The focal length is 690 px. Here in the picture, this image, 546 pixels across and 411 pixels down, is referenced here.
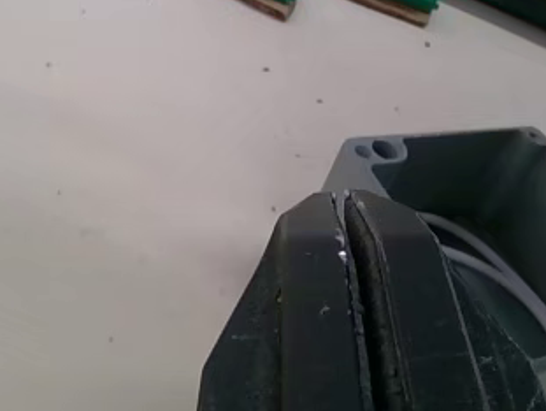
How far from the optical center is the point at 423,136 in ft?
0.603

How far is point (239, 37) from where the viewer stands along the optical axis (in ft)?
0.869

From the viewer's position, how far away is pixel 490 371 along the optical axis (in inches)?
2.55

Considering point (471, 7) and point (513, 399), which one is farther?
point (471, 7)

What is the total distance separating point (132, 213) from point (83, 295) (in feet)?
0.098

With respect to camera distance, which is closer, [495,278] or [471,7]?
[495,278]

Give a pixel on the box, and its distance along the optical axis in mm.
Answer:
[485, 178], 211 mm

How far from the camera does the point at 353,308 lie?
70 millimetres

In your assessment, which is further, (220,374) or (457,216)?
(457,216)

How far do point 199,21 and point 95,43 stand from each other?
4.7 centimetres

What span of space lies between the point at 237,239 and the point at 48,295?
0.177 feet

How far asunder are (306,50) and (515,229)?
0.111 m

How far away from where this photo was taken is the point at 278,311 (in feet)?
0.231

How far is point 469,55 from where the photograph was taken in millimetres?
317

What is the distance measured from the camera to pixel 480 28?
0.340 m

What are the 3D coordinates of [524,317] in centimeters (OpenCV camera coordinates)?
(7.3, 3.2, 20.3)

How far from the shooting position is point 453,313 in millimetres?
68

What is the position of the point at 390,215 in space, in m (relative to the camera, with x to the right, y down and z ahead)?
(0.014, 0.001, 0.082)
